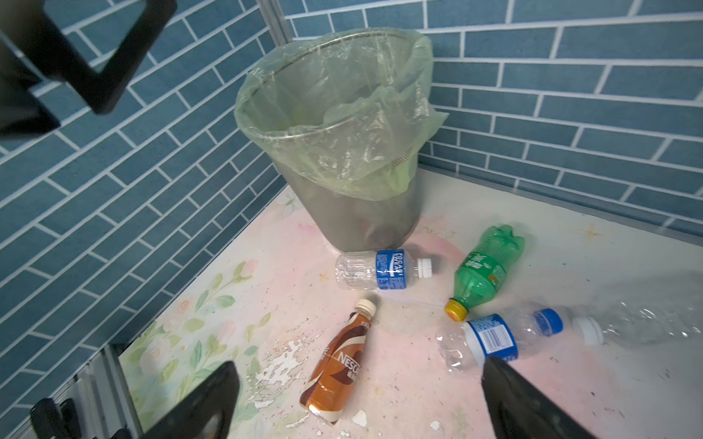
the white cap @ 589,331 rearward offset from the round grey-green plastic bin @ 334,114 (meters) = 0.053
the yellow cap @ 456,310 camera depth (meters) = 0.354
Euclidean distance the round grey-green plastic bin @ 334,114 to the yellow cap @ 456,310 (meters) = 0.292
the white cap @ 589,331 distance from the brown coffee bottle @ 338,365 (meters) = 0.324
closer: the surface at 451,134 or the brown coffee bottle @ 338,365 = brown coffee bottle @ 338,365
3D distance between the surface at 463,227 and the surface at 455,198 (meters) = 0.071
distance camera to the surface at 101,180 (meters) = 0.458
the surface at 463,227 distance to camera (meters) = 0.478
